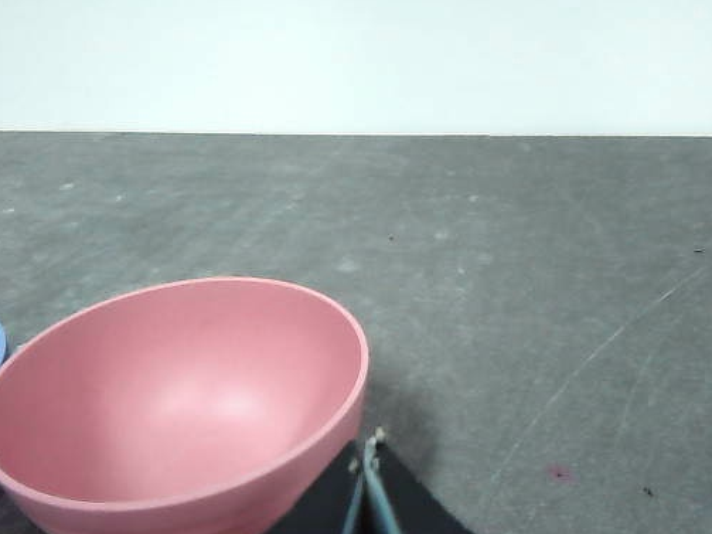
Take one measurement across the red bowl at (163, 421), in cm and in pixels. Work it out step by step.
True span ≈ 14.6 cm
Edge pixels: (50, 533), (296, 287)
Span in the image = sqrt((296 - 50)^2 + (533 - 287)^2) = 348 px
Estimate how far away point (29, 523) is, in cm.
28.4
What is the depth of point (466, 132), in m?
0.731
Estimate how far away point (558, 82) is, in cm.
68.3
